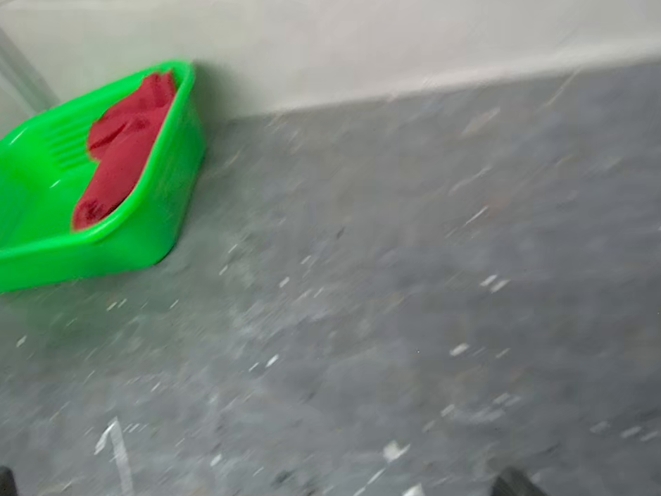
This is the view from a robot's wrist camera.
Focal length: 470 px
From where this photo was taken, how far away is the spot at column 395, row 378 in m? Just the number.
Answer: 0.336
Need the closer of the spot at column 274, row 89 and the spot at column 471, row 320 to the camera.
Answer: spot at column 471, row 320
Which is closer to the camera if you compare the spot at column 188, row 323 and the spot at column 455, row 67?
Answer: spot at column 188, row 323
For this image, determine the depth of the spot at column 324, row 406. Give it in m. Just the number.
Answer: 0.341
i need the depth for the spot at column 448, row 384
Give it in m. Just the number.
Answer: 0.323
